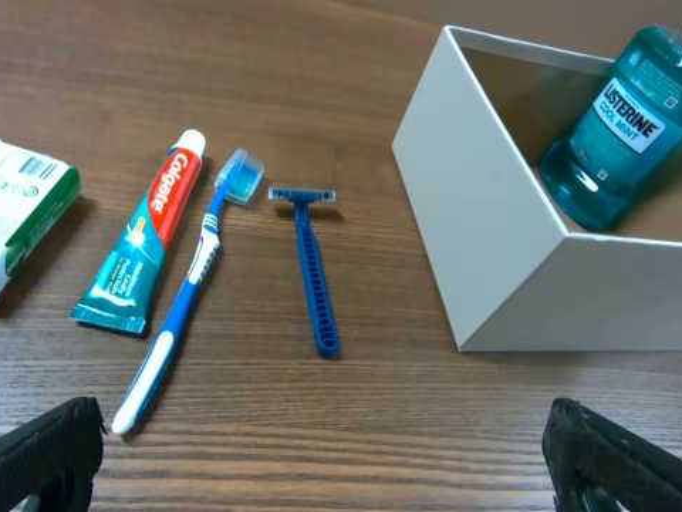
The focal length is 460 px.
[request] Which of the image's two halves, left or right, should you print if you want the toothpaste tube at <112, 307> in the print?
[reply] left
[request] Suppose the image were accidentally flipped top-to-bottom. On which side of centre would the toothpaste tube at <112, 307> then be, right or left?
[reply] left
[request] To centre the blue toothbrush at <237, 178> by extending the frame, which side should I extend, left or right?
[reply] left
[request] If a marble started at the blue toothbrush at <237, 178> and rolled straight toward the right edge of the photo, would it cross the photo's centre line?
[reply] yes
